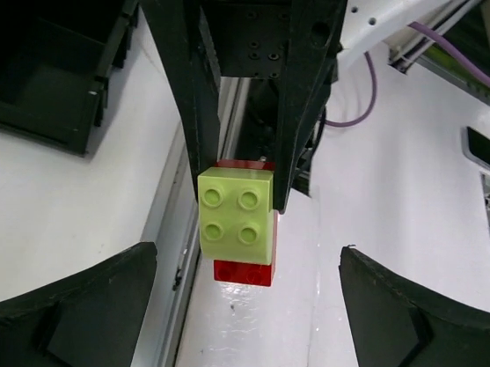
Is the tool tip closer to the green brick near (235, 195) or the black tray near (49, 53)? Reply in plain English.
My pick is the green brick.
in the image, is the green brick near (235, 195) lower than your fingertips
No.
